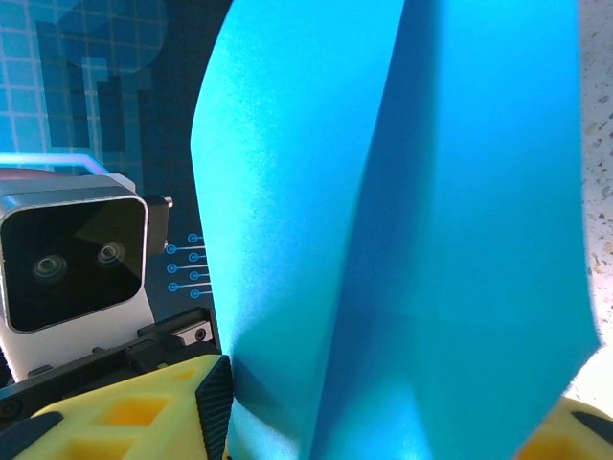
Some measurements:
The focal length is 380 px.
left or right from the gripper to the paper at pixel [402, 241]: Right
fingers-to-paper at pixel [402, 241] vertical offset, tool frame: 4.5 centimetres up
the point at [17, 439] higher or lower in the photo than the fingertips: Lower
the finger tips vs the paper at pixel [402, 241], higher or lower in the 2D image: Lower
